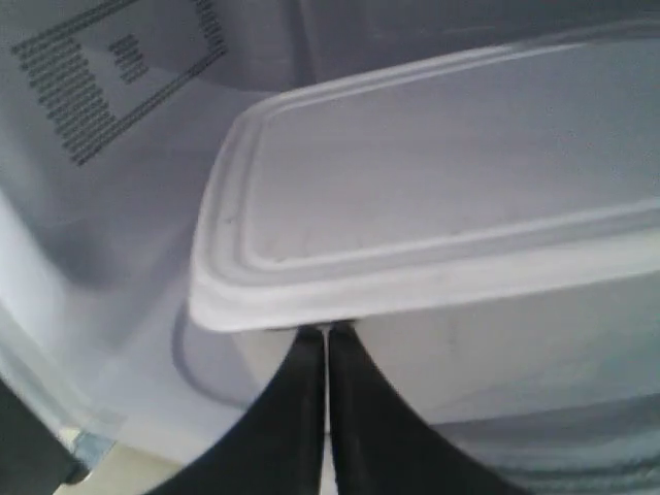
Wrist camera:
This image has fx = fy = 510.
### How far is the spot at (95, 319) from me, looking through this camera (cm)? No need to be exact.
approximately 22 cm

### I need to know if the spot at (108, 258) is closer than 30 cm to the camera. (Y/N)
Y

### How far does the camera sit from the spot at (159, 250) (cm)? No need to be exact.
approximately 26 cm

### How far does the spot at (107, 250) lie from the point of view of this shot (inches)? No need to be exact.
approximately 9 in

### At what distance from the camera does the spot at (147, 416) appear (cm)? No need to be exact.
approximately 21 cm

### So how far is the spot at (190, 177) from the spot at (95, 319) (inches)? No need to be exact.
approximately 4 in

